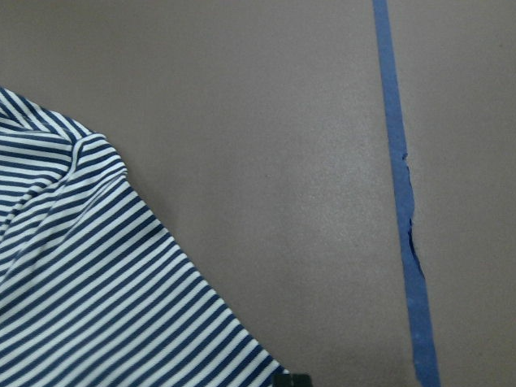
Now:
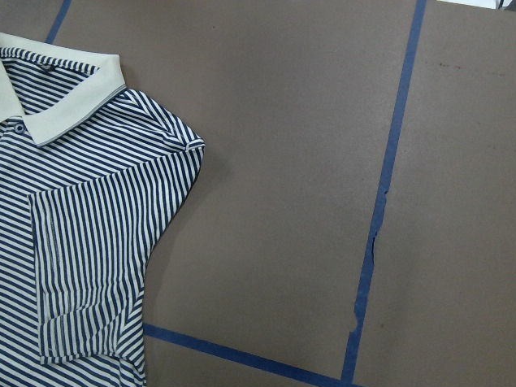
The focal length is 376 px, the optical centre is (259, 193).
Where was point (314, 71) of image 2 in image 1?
[253, 23]
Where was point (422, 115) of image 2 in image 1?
[420, 48]
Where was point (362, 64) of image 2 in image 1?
[316, 5]
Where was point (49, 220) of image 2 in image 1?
out of view
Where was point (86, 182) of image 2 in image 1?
out of view
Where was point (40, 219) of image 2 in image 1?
out of view
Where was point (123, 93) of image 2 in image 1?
out of view
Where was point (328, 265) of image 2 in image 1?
[344, 295]
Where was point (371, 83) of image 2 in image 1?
[336, 23]
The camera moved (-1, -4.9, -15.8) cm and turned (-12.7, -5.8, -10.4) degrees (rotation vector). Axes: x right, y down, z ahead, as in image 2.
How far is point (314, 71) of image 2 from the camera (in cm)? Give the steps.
Same point in image 1: (253, 23)
Lens distortion: small
Without the rotation = (253, 23) rotated by (12.7, 5.8, 10.4) degrees = (337, -86)
Parallax in y = -86 - 71 = -157 px
Pixels from centre = -86 - 193 = -279 px
Depth = (focal length × move down - pixels from centre × move ahead) / parallax = (376 × (-4.9) - (-279) × (-15.8)) / (-157) = (-1842.4 - 4408.2) / (-157) = -6250.6 / (-157) = 39.8 cm
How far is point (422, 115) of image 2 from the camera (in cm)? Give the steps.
Same point in image 1: (420, 48)
Lens distortion: small
Without the rotation = (420, 48) rotated by (12.7, 5.8, 10.4) degrees = (526, -28)
Parallax in y = -28 - 115 = -143 px
Pixels from centre = -28 - 193 = -221 px
Depth = (focal length × move down - pixels from centre × move ahead) / parallax = (376 × (-4.9) - (-221) × (-15.8)) / (-143) = (-1842.4 - 3491.8) / (-143) = -5334.2 / (-143) = 37.3 cm
